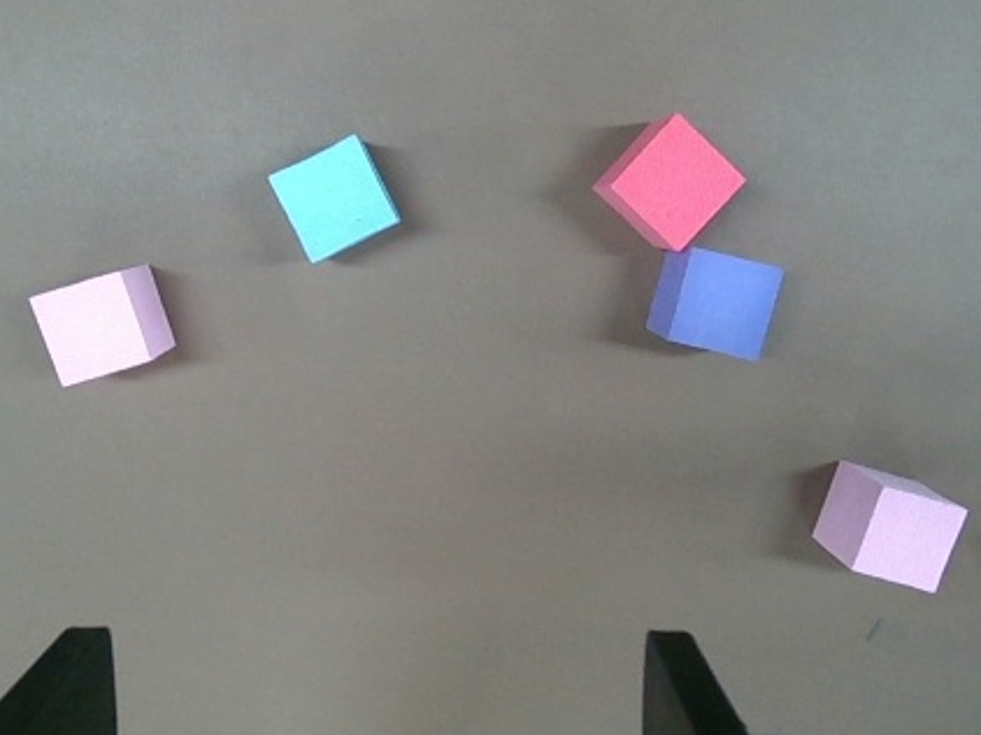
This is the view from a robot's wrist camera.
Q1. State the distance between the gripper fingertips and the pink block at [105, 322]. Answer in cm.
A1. roughly 44.8 centimeters

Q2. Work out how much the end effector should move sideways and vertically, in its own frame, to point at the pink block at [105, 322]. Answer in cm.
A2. left 19.6 centimeters, up 4.0 centimeters

